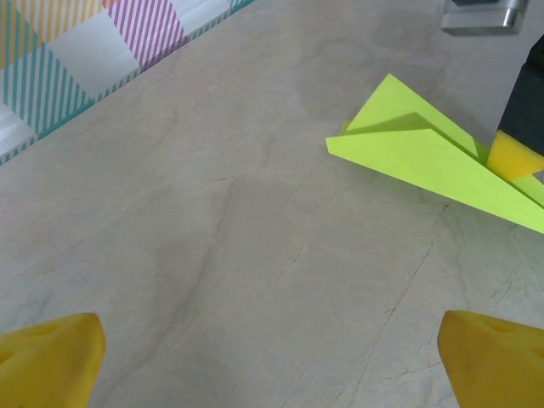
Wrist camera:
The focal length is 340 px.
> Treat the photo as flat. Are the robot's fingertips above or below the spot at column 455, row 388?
Above.
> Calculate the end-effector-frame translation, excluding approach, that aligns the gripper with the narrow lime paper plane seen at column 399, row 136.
9.2 cm right, 1.4 cm up.
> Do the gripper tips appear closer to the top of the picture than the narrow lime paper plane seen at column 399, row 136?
No.
